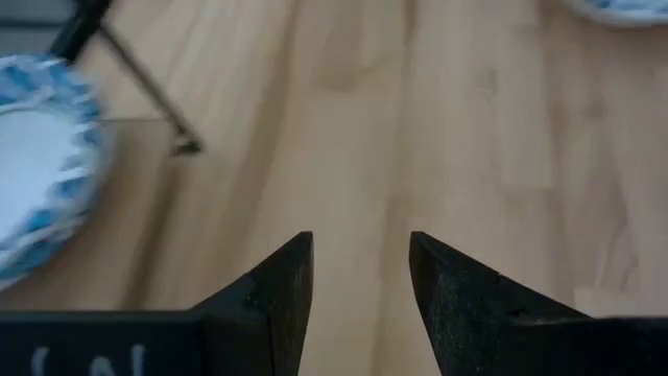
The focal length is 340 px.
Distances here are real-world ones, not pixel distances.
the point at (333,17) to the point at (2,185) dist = 13.9 inches
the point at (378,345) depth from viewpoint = 9.7 inches
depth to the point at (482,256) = 10.4 inches
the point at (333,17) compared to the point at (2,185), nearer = the point at (2,185)
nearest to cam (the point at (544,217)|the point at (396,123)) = the point at (544,217)
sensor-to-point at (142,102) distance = 14.4 inches
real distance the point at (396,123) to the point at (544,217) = 5.9 inches
